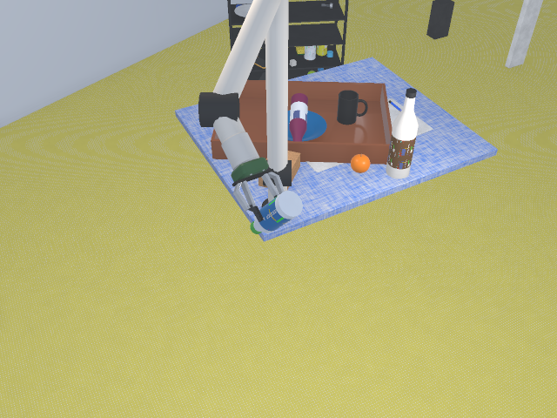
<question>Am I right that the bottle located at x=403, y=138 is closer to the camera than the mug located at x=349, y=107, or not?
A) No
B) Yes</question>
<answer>B)</answer>
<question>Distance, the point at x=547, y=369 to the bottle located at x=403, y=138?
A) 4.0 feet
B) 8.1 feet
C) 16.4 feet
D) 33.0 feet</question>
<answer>A)</answer>
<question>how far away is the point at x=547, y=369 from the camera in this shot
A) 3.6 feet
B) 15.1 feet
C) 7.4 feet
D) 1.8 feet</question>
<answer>C)</answer>
